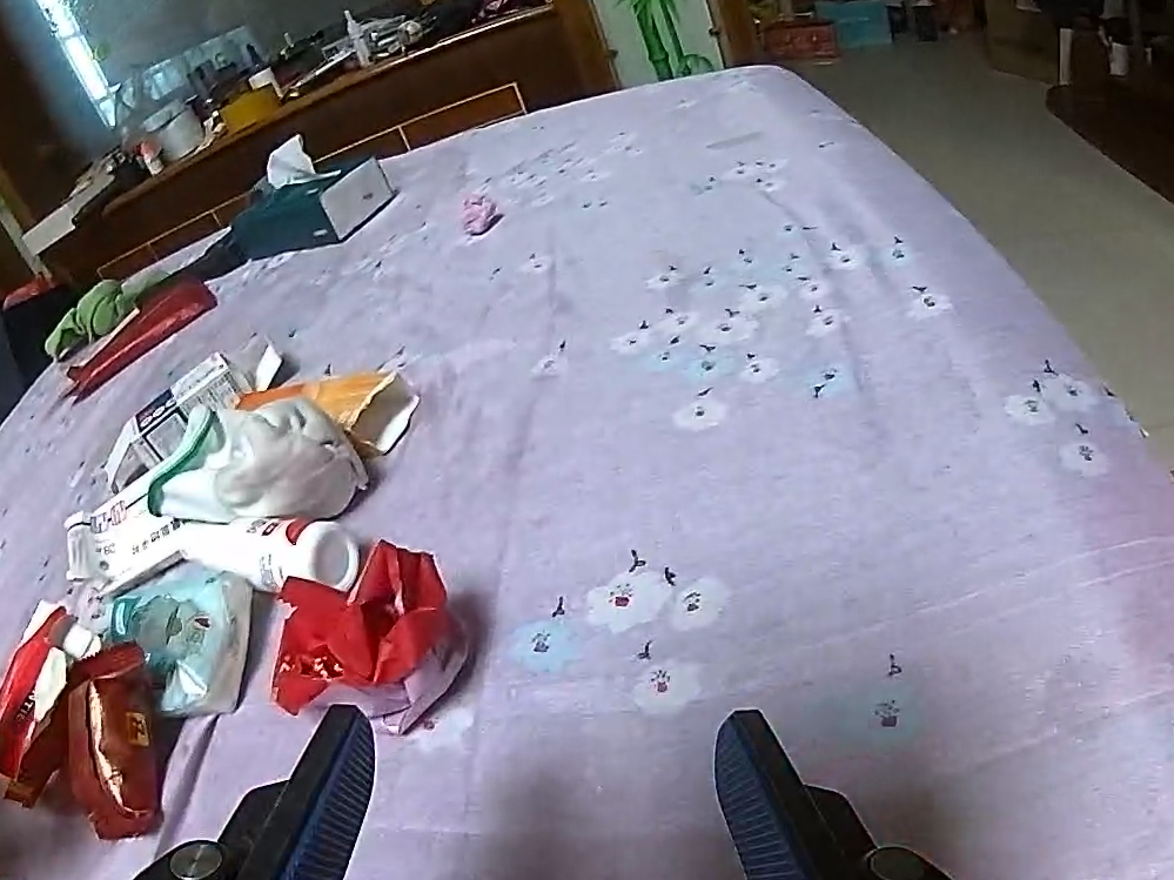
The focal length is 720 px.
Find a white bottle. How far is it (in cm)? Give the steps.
Location: (265, 552)
Edges: (266, 518), (266, 591)
Size in pixels = 591 - 518 = 73 px
Actual size: about 2.8 cm
Depth = focal length * actual size / size in pixels = 720 * 2.8 / 73 = 27.6 cm
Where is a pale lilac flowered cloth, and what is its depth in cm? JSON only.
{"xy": [747, 436], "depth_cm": 25.9}
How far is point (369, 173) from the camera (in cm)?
60.1
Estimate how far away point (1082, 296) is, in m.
1.324
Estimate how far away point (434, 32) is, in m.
0.955
